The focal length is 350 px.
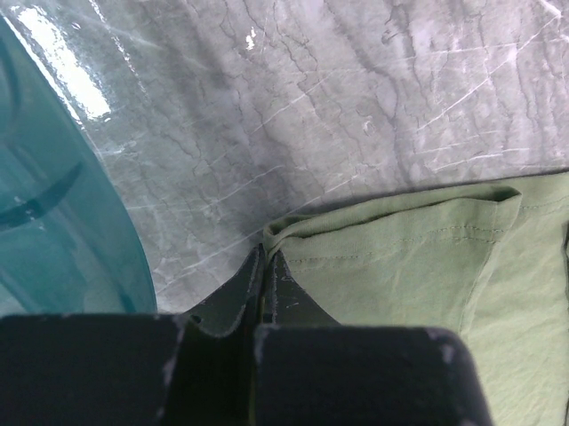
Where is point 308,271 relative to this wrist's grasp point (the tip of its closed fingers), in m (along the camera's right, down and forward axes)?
(0.019, 0.010, 0.022)

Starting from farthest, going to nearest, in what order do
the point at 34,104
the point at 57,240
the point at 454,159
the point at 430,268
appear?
the point at 430,268 → the point at 454,159 → the point at 57,240 → the point at 34,104

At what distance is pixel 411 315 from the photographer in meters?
0.20

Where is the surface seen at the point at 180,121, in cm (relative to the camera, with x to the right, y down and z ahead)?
(-3.8, -3.5, 12.9)

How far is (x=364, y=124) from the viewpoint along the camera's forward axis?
0.471 feet

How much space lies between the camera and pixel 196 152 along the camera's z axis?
0.14 meters

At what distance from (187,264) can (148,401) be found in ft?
0.44

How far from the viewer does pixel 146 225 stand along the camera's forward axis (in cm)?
14.7

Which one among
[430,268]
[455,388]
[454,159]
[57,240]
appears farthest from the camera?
[430,268]

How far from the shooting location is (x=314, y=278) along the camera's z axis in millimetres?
174

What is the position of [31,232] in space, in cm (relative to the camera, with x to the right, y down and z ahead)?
(-9.7, 0.6, 13.2)

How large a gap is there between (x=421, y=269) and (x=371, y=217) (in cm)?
5.0

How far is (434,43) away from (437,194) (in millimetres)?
68

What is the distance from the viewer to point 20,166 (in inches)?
4.76

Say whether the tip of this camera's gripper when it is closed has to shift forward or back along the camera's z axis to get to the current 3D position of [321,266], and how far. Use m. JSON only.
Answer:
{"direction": "forward", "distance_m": 0.022}

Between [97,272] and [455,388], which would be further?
[97,272]

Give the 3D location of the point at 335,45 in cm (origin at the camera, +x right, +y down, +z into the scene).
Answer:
(1.9, -6.2, 12.7)

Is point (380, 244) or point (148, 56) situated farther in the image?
point (380, 244)

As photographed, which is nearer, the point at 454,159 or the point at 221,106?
the point at 221,106

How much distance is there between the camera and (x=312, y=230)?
0.16m

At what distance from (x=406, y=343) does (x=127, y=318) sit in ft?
0.09

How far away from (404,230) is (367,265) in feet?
0.09

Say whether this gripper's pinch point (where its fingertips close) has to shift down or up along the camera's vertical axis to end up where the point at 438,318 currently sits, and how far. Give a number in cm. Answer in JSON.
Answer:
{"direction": "down", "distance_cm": 4.4}

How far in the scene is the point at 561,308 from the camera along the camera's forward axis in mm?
232

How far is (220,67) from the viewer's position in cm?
12.3

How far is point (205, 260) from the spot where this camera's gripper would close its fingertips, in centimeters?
3.2
